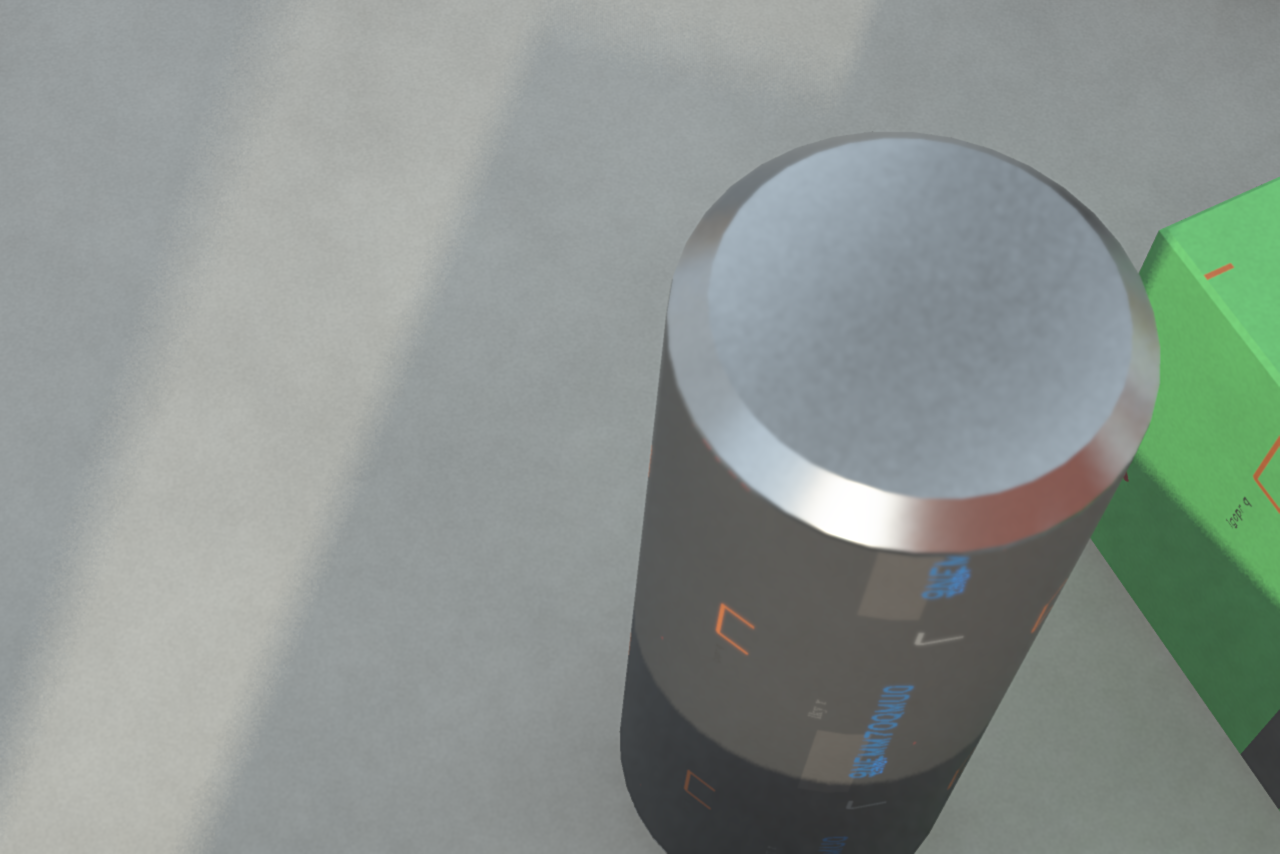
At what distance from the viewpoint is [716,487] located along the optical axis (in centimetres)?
21.7

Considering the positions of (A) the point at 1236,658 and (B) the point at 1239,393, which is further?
(A) the point at 1236,658

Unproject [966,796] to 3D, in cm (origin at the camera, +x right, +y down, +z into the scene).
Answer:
(5.3, 6.0, 33.1)

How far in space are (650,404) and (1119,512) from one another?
8.3 centimetres

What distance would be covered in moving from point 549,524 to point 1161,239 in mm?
115

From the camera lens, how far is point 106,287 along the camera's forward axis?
1.215 feet

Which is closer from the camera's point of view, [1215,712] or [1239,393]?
[1239,393]

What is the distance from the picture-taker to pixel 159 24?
40.0cm

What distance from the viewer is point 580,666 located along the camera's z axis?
0.34 m

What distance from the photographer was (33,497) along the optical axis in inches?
13.75

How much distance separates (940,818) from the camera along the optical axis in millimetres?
329

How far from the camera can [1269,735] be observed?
325 mm

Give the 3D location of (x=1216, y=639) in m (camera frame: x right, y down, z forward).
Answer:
(0.092, 0.034, 0.328)

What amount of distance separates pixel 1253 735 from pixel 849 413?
0.15 metres

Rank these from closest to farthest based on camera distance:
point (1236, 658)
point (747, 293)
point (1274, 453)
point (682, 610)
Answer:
point (747, 293) < point (682, 610) < point (1274, 453) < point (1236, 658)

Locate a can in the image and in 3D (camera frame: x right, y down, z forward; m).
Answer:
(867,485), at (0.023, 0.006, 0.206)

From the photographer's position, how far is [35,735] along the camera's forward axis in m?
0.33
